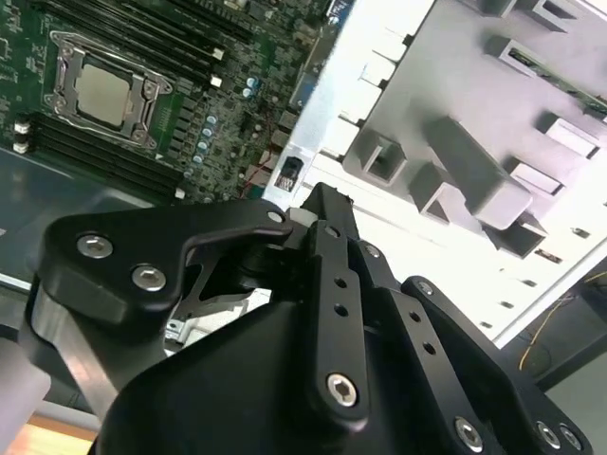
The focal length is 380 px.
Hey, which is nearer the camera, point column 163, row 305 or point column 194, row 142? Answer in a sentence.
In this photo, of point column 163, row 305 and point column 194, row 142, the one closer to the camera is point column 163, row 305.
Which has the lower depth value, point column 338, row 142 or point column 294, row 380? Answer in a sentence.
Between point column 338, row 142 and point column 294, row 380, the one closer to the camera is point column 294, row 380.
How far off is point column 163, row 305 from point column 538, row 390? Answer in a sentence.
Taking depth into account, point column 538, row 390 and point column 163, row 305 are 0.092m apart.
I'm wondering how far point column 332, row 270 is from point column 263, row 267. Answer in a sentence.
The actual distance between point column 263, row 267 and point column 332, row 270 is close to 0.023m.
